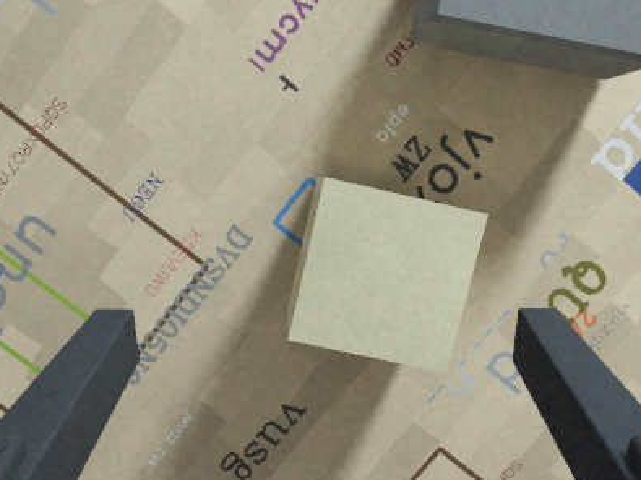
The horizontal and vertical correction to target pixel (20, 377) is 91mm to the left and 46mm down.
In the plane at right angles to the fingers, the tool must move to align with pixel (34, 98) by 82mm to the left and 33mm up.
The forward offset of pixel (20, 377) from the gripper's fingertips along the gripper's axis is 62mm.
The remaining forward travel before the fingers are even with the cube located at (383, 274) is 37mm.
